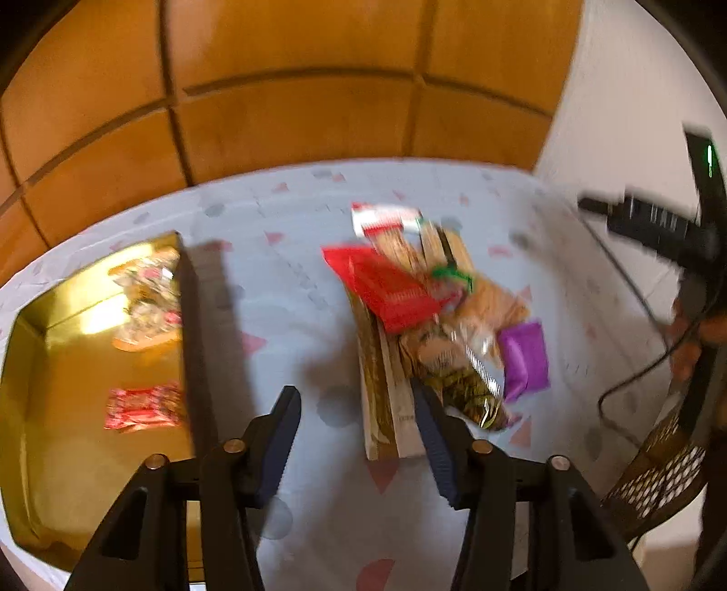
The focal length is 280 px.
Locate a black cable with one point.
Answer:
(636, 377)

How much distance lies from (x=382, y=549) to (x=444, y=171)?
521 mm

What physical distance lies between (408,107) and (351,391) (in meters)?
0.451

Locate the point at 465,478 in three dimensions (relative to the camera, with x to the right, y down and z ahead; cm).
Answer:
(3.1, 4.6, 6.6)

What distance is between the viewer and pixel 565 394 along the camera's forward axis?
0.206 metres

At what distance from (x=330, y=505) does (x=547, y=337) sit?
0.256 m

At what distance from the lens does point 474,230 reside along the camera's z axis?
331mm

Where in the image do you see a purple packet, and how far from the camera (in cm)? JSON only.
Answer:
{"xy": [524, 355], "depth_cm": 19.5}

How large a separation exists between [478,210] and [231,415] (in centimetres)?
39.8

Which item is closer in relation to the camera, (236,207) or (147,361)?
(147,361)

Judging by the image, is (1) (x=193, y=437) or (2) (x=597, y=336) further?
(2) (x=597, y=336)

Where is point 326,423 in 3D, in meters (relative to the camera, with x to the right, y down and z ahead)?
(-0.021, 0.075, 0.187)

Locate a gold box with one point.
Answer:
[68,387]

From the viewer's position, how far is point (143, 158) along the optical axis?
293mm

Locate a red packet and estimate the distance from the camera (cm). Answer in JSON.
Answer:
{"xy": [390, 291], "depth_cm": 22.0}

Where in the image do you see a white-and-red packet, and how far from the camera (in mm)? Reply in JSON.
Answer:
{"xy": [386, 218], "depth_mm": 300}

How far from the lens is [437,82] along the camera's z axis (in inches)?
13.18

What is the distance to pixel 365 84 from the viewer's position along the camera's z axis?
1.060ft

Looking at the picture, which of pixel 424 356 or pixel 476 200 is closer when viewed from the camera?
pixel 424 356

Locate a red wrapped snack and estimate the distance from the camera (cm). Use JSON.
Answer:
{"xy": [140, 407], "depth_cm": 15.5}

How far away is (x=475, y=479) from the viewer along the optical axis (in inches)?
2.56

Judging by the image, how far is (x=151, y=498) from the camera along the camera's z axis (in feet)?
0.154

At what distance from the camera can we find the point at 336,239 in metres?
0.296
